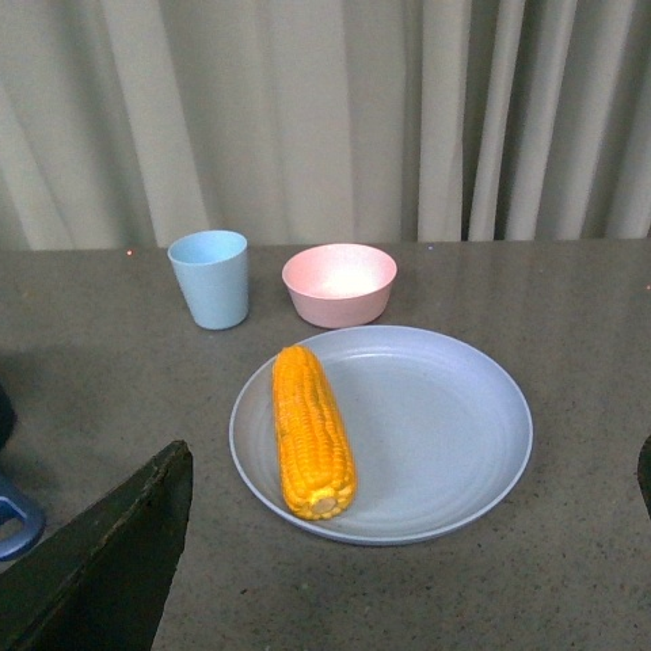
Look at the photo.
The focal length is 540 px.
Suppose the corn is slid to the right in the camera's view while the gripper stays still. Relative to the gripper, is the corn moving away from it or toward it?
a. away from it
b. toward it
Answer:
b.
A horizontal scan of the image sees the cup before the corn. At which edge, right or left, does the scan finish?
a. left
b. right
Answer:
b.
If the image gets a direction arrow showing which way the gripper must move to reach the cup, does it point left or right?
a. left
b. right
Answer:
a.
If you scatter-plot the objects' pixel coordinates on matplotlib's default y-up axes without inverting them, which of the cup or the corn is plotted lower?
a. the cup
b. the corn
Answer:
a.
